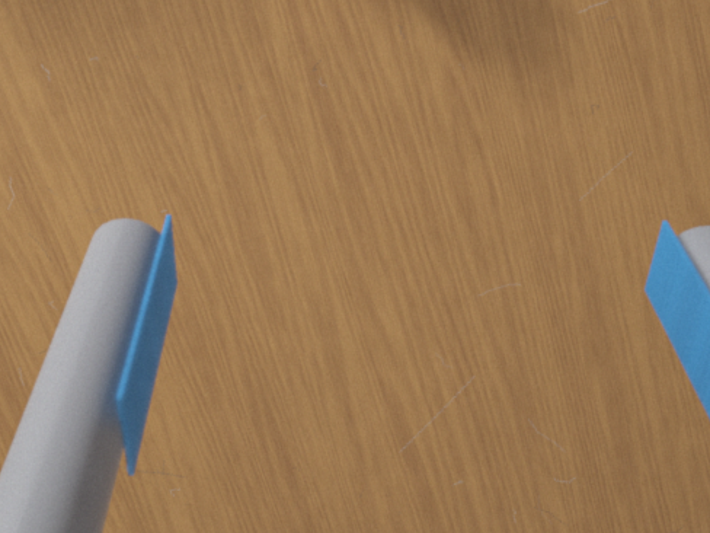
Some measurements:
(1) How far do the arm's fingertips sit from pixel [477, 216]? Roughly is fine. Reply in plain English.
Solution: Distance is 204 mm.
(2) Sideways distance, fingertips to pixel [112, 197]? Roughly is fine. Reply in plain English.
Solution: 85 mm left, roughly.
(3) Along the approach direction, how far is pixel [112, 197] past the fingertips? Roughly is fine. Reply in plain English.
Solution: It's 164 mm.
